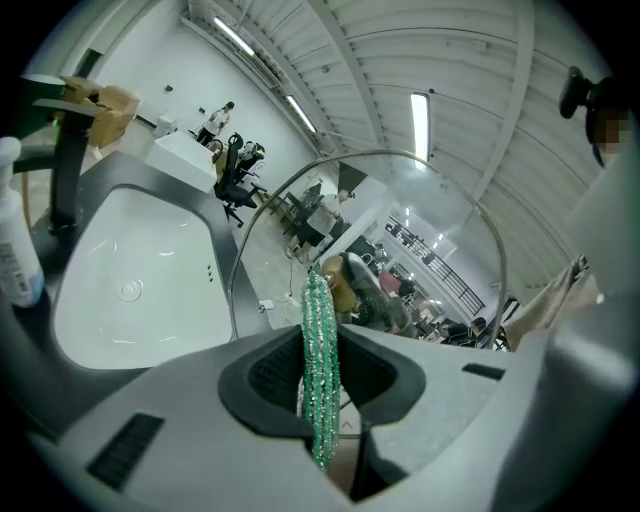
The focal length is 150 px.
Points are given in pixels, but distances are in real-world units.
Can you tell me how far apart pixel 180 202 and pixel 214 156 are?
2099 millimetres

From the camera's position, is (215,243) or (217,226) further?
(217,226)

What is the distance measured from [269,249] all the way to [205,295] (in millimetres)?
2330

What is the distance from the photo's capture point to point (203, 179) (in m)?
1.25

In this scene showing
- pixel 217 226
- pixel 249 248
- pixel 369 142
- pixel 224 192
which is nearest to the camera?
pixel 217 226

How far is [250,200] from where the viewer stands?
189.6cm

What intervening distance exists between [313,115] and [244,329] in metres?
4.55

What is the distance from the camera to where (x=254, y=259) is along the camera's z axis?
6.452 ft

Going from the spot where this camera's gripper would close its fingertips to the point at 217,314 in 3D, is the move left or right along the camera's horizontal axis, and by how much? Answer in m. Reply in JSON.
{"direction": "left", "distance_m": 0.208}

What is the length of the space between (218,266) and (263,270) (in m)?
1.67

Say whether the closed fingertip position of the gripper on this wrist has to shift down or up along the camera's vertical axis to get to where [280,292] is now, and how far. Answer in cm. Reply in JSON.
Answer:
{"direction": "down", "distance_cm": 43.9}

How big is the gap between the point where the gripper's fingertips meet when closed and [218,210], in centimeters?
61.9

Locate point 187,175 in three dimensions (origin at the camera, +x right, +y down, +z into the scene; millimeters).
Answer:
(-1293, -782, 1127)

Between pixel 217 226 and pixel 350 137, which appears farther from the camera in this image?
pixel 350 137

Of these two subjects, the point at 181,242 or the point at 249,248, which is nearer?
the point at 181,242

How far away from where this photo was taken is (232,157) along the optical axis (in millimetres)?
1473

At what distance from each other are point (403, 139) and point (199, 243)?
3109 millimetres

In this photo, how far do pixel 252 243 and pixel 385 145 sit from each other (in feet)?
10.17

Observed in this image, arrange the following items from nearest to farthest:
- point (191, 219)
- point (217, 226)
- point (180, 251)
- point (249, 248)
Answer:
point (180, 251) < point (191, 219) < point (217, 226) < point (249, 248)

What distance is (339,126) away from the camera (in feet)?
10.12

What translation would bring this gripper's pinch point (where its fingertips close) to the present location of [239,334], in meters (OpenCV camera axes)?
(-0.159, 0.104, 0.144)

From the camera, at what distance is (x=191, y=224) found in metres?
0.38

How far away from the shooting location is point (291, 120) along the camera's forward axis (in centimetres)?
362.1

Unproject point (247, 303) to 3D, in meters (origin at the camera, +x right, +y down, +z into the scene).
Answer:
(-0.166, 0.119, 0.331)

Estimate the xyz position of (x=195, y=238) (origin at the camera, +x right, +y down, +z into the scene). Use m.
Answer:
(-0.345, -0.043, 0.359)

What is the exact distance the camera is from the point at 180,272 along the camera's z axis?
0.27 meters

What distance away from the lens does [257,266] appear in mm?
1905
